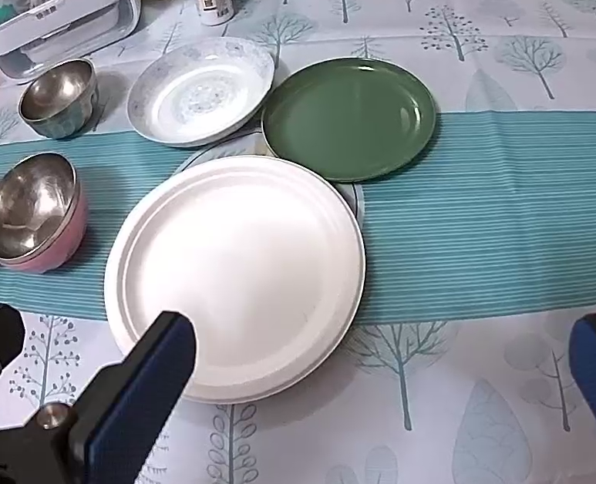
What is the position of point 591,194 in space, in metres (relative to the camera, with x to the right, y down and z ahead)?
(0.280, -0.040, 0.389)

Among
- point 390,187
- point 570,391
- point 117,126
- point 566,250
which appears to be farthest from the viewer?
point 117,126

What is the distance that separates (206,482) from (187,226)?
9.05 inches

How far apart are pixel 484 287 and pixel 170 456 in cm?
28.7

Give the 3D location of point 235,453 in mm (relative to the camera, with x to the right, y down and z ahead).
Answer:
(-52, 159, 329)

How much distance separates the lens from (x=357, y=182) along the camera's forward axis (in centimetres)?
43.8

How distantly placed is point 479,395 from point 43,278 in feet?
1.363

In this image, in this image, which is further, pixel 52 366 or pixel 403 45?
pixel 403 45

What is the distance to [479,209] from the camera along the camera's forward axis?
0.403 m

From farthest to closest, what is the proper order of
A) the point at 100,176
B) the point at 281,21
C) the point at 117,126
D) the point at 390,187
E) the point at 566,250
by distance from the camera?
the point at 281,21, the point at 117,126, the point at 100,176, the point at 390,187, the point at 566,250

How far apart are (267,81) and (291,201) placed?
0.515 ft

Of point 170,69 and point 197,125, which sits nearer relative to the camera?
point 197,125

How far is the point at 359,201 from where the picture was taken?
42.8 centimetres

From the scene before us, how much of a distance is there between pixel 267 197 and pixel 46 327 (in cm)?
25.3

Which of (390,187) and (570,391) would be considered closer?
(570,391)

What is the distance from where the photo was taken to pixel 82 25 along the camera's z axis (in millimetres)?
587

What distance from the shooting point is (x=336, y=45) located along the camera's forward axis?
0.554 metres

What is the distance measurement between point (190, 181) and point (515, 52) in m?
0.416

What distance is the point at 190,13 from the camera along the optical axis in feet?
2.122

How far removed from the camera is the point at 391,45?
541 millimetres

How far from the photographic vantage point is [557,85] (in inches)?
18.44

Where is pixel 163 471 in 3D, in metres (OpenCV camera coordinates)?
(-0.110, 0.179, 0.328)

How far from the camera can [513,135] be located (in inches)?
17.28
